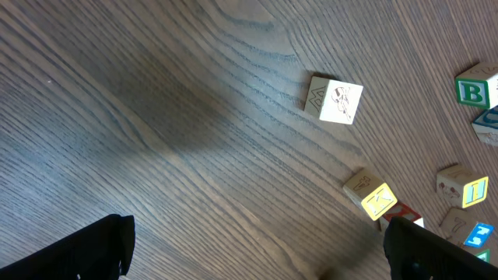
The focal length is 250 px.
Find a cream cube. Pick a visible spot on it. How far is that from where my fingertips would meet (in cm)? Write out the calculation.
Where the fingertips would meet: pixel (247, 229), depth ~ 9.5 cm
Cream cube: pixel (332, 100), depth ~ 19.0 cm
Forward = object depth - fingertip depth = 19.0 - 9.5 = 9.5 cm
Right of the fingertips ~ 6.3 cm
Down from the fingertips ~ -6.4 cm
Total distance = sqrt(forward**2 + right**2 + down**2) = sqrt(9.5**2 + 6.3**2 + (-6.4)**2) = 13.1 cm
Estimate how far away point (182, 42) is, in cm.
18.1
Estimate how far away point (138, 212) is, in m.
0.214
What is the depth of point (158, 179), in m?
0.209
